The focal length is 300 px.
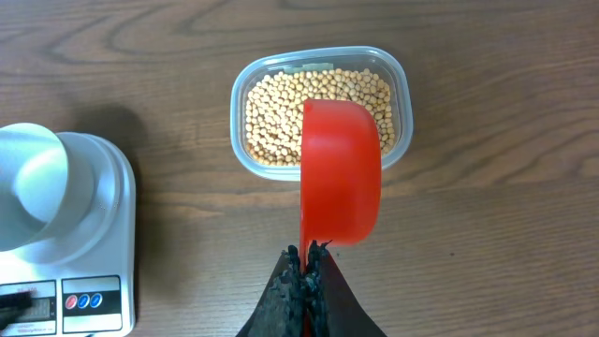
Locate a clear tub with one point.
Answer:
(401, 94)

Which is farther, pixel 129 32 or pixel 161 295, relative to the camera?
pixel 129 32

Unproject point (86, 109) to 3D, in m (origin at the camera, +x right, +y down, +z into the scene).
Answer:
(-0.268, -0.074, 0.385)

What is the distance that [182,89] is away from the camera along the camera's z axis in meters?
0.37

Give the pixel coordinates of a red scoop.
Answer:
[342, 173]

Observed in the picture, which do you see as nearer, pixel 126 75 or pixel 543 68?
pixel 543 68

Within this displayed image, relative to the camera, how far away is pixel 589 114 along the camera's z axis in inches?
12.47

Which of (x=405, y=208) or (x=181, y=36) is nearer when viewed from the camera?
(x=405, y=208)

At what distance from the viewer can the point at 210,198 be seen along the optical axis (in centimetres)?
34.0

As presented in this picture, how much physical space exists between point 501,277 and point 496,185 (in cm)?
9.0

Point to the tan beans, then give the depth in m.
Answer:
[282, 111], 0.289 m

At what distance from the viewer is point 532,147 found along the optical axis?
31.4 centimetres

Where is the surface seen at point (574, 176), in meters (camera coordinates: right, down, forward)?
(0.280, 0.010, 0.303)

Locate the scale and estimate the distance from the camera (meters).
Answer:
(98,233), 0.311 meters

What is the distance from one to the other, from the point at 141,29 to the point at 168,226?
264 mm

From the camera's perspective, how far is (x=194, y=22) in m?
0.40

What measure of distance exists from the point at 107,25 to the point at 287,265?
468 millimetres

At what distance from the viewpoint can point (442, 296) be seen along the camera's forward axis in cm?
29.2

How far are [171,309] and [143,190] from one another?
0.14 metres

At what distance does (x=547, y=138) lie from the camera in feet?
1.03

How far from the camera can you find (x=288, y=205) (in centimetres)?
32.9
